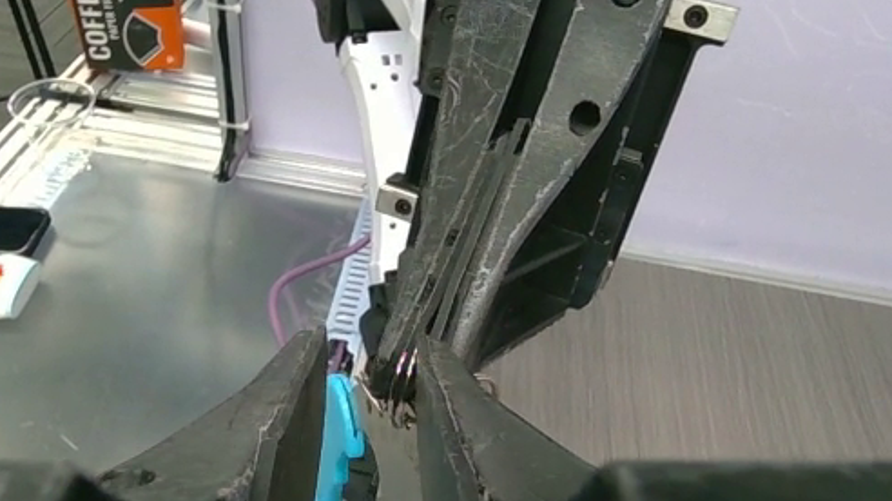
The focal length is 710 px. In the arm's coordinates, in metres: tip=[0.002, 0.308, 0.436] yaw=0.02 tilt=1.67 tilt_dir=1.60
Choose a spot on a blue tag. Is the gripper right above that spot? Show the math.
Blue tag: pixel (345, 445)
Where the gripper would land: (365, 385)
Offset right in the image ≈ -0.003 m
Offset up in the image ≈ 0.014 m, ignoring height (the point only appears below the landing spot because of the viewpoint)
Image right, in the arm's axes = (cos(yaw), sin(yaw)) = (cos(0.02), sin(0.02)) = (1.000, 0.020)
Image up, in the arm's axes = (-sin(yaw), cos(yaw)) = (-0.020, 1.000)
Move = offset right × image right + offset up × image up = -0.003 × (1.000, 0.020) + 0.014 × (-0.020, 1.000) = (-0.003, 0.014) m
New position = tip + move = (0.002, 0.308) + (-0.003, 0.014) = (-0.001, 0.322) m
Length of the move = √((-0.003)² + 0.014²) = 0.014 m
Lined up (within 0.02 m)? 0.014 < 0.02, so yes
